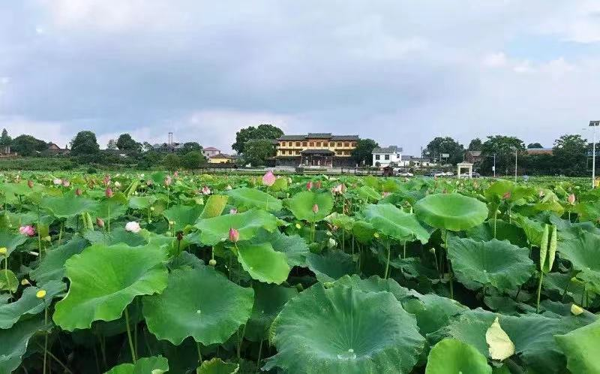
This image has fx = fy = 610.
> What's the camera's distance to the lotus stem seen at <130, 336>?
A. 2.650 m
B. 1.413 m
A
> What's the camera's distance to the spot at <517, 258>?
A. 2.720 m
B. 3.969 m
A
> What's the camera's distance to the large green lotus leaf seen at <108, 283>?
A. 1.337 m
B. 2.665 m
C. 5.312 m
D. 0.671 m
B
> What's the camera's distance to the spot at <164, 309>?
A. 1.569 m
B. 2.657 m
B
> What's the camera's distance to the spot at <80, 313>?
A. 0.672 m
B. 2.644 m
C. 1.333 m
B
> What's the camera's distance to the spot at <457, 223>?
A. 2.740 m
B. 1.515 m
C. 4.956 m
A
